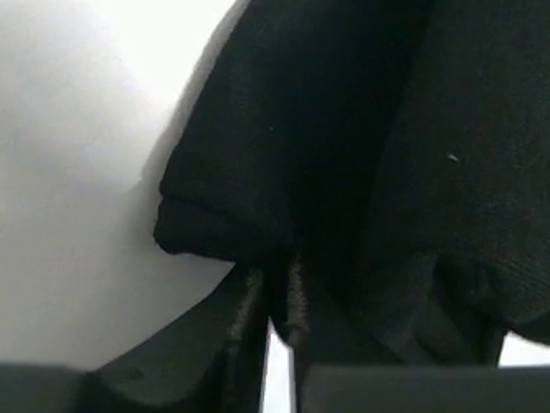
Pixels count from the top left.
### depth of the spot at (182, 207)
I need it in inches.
Approx. 4.9 in.

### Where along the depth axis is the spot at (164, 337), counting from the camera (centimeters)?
Approx. 9.1 cm.

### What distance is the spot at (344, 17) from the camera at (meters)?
Approx. 0.134 m.

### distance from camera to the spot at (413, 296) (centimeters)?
Approx. 13.7 cm.

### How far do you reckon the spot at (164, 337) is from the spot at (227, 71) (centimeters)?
Approx. 5.3 cm.

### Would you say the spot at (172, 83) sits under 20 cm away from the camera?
Yes.

